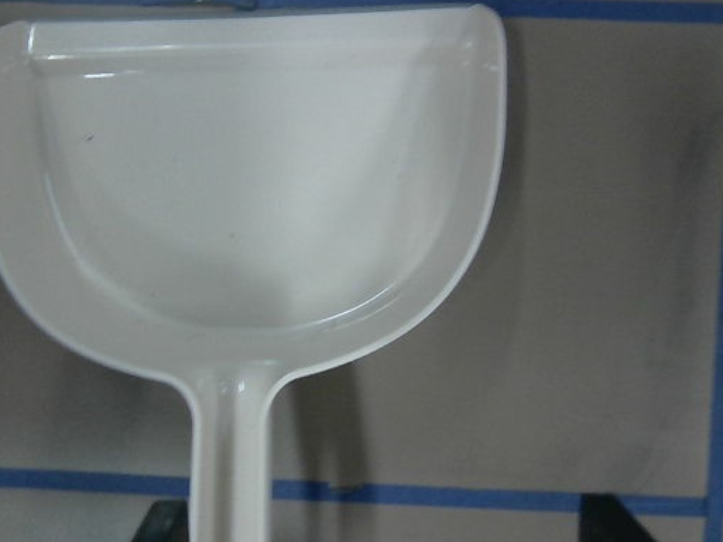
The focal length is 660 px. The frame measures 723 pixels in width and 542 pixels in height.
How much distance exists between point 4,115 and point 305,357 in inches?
6.99

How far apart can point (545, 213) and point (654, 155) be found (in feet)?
0.193

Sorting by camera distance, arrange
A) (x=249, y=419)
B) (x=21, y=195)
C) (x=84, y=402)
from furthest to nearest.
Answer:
(x=84, y=402), (x=21, y=195), (x=249, y=419)

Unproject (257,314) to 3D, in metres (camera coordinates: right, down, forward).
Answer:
(-0.050, 0.021, 0.317)

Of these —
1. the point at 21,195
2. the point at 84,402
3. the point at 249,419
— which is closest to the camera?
the point at 249,419

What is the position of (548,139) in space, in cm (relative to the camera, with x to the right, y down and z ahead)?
(9.0, -6.4, 32.1)

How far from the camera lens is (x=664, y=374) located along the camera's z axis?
0.325 m

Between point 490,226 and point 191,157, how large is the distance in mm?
149

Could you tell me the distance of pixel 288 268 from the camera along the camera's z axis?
0.316 meters

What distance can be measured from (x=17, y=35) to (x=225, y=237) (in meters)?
0.134

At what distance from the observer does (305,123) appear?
0.315 m

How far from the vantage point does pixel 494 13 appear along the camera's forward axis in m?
0.311

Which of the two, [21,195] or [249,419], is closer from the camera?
[249,419]

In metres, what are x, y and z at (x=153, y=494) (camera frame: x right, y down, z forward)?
(-0.103, 0.111, 0.319)

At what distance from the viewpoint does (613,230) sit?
323 millimetres

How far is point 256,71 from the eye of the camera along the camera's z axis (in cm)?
31.4

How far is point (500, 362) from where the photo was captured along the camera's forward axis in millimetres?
323

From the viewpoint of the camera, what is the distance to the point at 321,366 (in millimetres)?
270

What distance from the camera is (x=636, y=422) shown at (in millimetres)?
325

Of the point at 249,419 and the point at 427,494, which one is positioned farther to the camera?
the point at 427,494

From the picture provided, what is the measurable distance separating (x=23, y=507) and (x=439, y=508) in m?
0.207

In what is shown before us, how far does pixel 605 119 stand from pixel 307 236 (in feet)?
0.505
